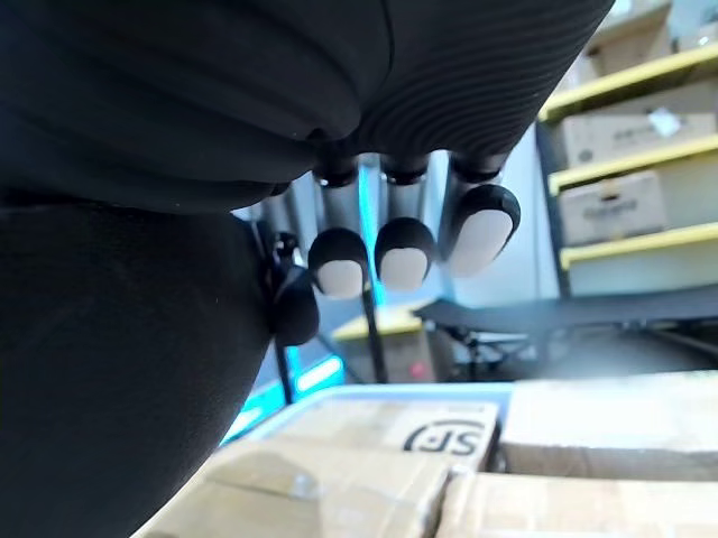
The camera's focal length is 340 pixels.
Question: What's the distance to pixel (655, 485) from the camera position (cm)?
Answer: 18.1

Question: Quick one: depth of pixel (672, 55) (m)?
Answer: 1.033

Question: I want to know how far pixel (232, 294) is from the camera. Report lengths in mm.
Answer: 80

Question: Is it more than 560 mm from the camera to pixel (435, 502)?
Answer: no

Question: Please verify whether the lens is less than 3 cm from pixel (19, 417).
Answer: no

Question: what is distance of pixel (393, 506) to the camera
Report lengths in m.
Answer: 0.220

